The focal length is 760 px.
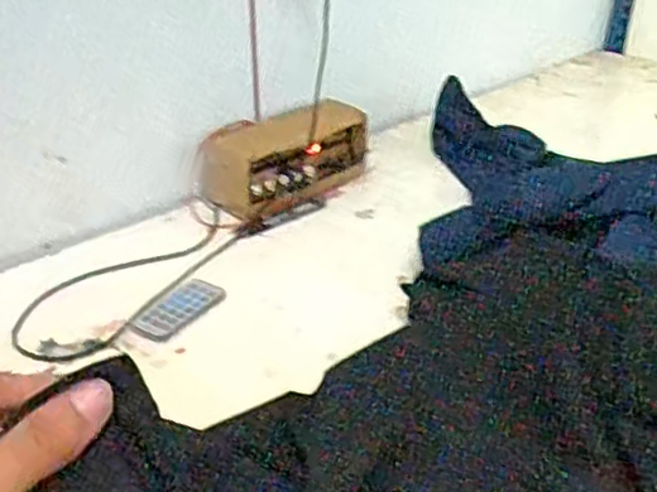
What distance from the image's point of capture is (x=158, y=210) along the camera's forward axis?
0.80m

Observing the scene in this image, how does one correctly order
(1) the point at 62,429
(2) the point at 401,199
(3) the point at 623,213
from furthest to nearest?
(2) the point at 401,199 > (3) the point at 623,213 > (1) the point at 62,429

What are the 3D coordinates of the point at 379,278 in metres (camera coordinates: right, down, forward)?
(0.047, 0.030, 0.703)

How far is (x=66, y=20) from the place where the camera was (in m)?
0.63

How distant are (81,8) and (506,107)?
62.4 cm

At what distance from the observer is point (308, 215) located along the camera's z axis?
2.597 feet

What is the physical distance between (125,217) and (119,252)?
0.04 m

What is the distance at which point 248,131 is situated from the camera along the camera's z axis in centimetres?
82.0

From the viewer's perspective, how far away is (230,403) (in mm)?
578

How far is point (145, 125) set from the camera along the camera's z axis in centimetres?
74.7

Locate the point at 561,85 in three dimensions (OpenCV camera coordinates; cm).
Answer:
(34.4, -23.8, 113.9)

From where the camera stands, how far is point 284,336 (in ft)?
2.11

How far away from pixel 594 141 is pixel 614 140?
1.14 inches

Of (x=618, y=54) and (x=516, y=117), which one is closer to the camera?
(x=516, y=117)

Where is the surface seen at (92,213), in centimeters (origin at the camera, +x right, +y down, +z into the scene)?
(-23.8, -3.3, 76.5)

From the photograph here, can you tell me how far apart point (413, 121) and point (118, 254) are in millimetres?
445

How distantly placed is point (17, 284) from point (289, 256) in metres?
0.26

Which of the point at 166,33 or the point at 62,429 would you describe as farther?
the point at 166,33

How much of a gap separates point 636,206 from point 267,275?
31.8cm

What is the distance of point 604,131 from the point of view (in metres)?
1.04

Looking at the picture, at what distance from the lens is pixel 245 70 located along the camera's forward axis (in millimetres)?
819

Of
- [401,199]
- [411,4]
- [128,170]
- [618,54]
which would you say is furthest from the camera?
[618,54]

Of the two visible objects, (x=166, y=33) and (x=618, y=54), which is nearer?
(x=166, y=33)
